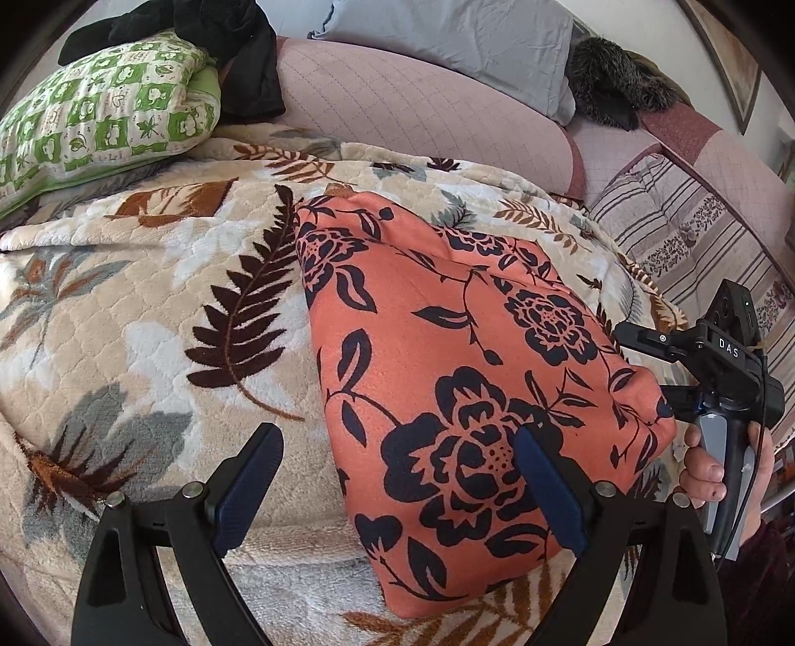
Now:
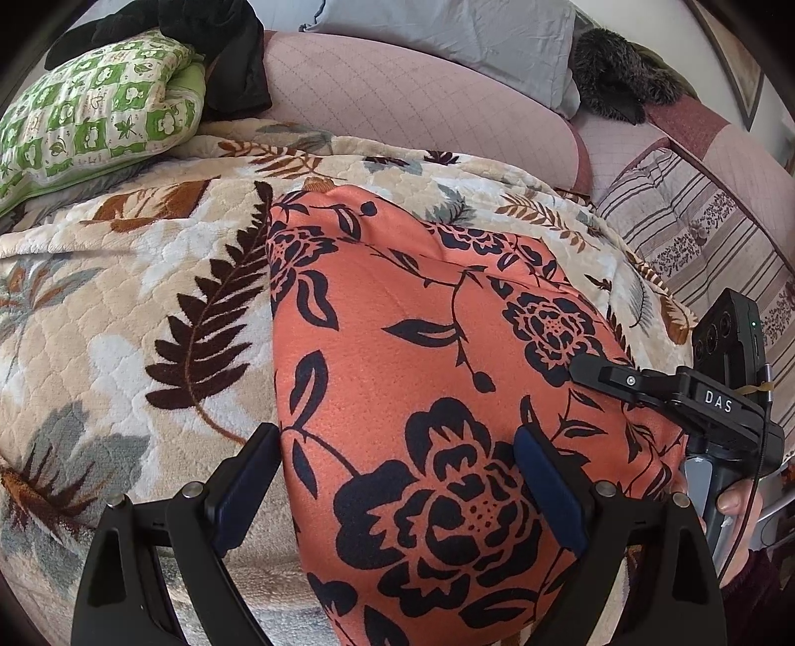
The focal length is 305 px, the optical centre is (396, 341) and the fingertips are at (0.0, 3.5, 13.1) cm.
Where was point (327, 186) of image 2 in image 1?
[348, 191]
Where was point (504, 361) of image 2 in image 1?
[508, 342]
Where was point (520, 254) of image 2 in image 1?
[519, 255]
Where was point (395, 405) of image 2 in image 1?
[425, 371]
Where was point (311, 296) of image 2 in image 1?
[350, 286]
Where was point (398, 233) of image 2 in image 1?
[412, 236]
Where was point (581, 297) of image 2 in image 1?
[572, 295]
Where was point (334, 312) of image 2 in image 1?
[371, 298]
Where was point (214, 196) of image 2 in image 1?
[238, 197]
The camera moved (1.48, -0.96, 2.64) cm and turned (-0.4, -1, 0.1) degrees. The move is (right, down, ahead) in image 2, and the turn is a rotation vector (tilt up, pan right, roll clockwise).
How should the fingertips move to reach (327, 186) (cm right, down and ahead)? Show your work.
In image 1: (348, 191)
Lens distortion: too large to triangulate
Estimated depth ≈ 19.6 cm
Right of the camera ≈ -4.9 cm
Down from the camera ≈ -11.2 cm
Offset = (right, down, depth) − fingertips = (-4.9, -11.2, 19.6) − (0.0, 3.5, 13.1) = (-4.9, -14.7, 6.5) cm
Would the fingertips close on that exact spot? no
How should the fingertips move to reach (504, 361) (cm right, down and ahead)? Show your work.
In image 1: (508, 342)
Lens distortion: small
Without the rotation = (508, 342) rotated by (0.4, 1, -0.1) degrees = (514, 340)
Disparity in y = 340 − 361 = -21 px
Pixels from centre = 340 − 341 = -1 px
Depth = (focal length × move down − pixels from centre × move ahead) ÷ disparity = (305 × (-0.96) − (-1) × 2.64) ÷ (-21) = (-292.8 − (-2.64)) ÷ (-21) = -290.16 ÷ (-21) = 13.8 cm
Right of the camera ≈ 5.1 cm
Down from the camera ≈ 0.9 cm
Offset = (right, down, depth) − fingertips = (5.1, 0.9, 13.8) − (0.0, 3.5, 13.1) = (5.1, -2.6, 0.7) cm
Would the fingertips close on that exact spot? no
